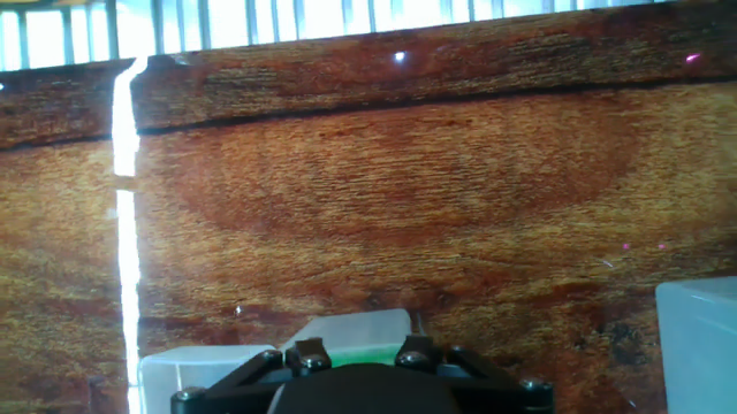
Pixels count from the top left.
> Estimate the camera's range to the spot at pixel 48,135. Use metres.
Roughly 0.440 m from the viewpoint.
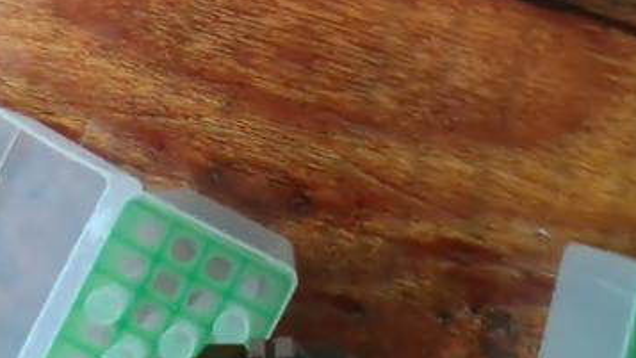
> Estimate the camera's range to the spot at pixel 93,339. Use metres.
Roughly 0.349 m from the viewpoint.
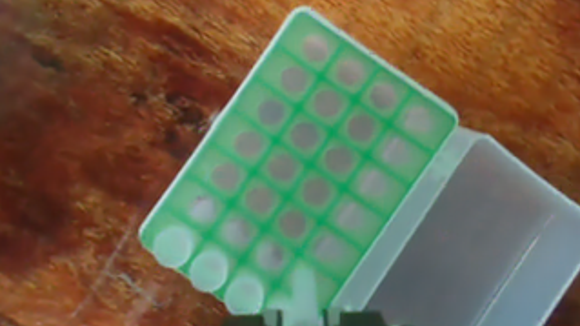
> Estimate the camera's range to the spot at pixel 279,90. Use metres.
Roughly 0.353 m from the viewpoint.
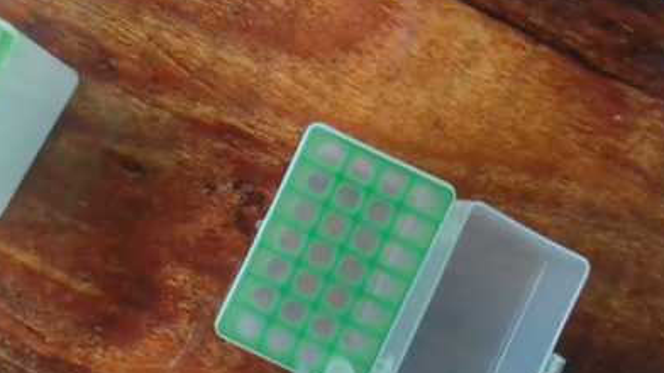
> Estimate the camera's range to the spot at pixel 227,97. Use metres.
Roughly 0.530 m from the viewpoint.
